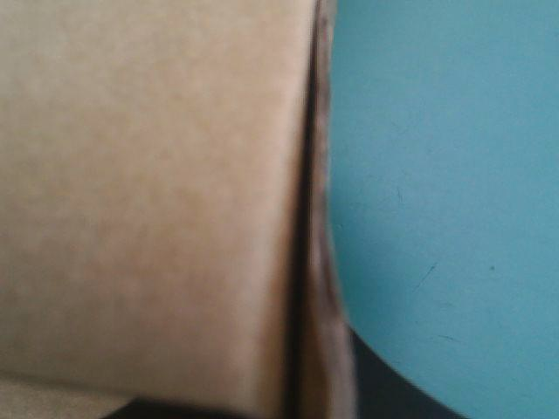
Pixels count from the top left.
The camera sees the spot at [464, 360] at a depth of 11.0 in.
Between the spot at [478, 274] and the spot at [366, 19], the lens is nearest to the spot at [478, 274].
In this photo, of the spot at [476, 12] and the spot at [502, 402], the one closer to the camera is the spot at [502, 402].
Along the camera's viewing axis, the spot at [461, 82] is 12.2 in out.
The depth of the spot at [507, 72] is 12.0 in.
